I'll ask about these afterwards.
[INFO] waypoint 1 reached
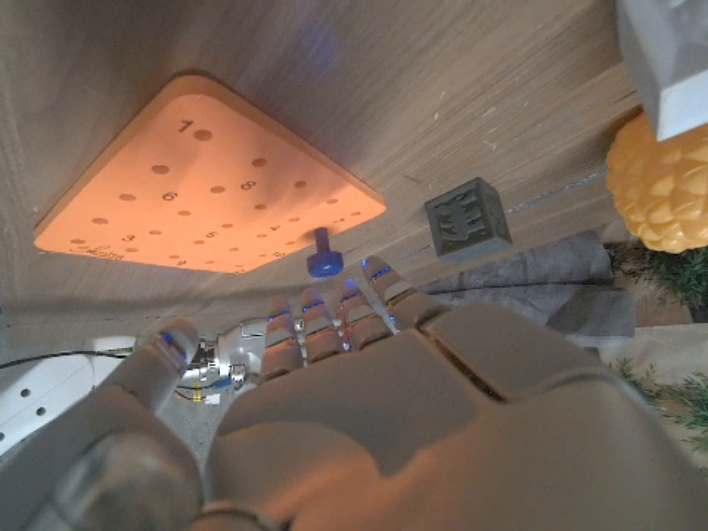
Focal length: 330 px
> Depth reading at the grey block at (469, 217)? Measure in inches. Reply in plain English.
12.1 inches from the camera.
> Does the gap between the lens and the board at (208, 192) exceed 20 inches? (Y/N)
N
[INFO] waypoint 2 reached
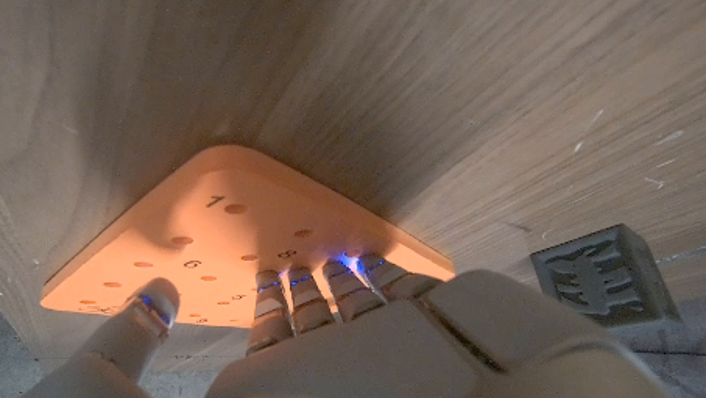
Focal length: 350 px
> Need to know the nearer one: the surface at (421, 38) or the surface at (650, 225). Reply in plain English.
the surface at (421, 38)
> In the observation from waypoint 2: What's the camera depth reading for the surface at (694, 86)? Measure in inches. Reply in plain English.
Around 3.5 inches.
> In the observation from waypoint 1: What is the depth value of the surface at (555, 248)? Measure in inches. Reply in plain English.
24.3 inches, roughly.
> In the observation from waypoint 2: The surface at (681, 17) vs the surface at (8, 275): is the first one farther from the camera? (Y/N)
N
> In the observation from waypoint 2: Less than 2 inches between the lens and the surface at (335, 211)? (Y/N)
N
